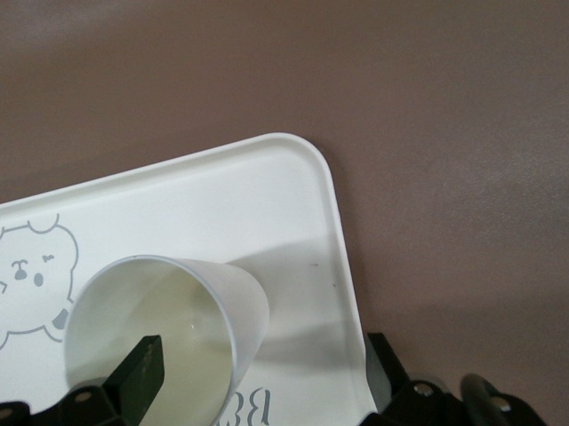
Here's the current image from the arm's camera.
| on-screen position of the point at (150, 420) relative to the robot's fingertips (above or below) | below |
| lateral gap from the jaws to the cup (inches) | left: 1.5 |
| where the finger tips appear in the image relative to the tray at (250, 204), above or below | below |
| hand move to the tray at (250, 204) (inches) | left: 0.4, up: 2.4, forward: 2.2 |
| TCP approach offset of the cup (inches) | 1.8 |
